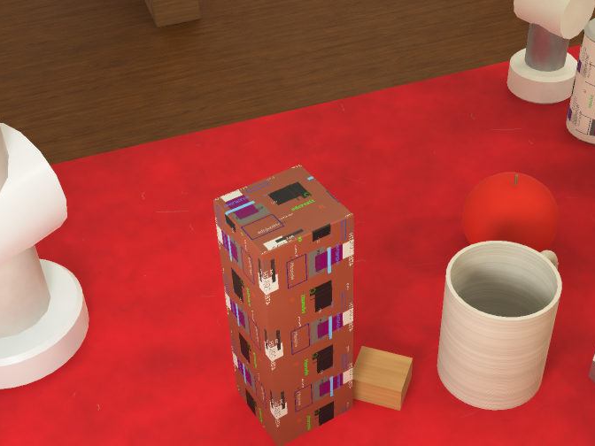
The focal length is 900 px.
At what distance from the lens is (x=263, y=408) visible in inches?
26.30

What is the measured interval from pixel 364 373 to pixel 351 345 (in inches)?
2.13

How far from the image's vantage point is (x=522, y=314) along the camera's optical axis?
72.1 cm

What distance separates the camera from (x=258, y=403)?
673mm

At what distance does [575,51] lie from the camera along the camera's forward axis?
1.089 m

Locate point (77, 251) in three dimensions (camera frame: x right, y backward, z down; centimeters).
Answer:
(-20.8, -84.8, 2.7)

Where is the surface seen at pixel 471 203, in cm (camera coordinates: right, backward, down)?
(15.3, -78.8, -1.7)

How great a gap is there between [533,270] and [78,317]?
0.368 metres

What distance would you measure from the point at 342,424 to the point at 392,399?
0.043m

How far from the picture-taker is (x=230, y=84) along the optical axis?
7.672ft

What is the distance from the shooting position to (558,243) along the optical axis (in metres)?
0.832

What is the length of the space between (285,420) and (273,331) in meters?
0.099

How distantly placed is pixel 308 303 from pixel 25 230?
0.227 m

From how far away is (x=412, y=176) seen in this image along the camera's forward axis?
91.6 centimetres

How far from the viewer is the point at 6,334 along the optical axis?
719mm

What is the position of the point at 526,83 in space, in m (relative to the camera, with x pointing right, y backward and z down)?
(0.253, -0.994, -0.154)

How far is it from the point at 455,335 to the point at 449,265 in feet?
0.173

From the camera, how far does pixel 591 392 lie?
70.1cm
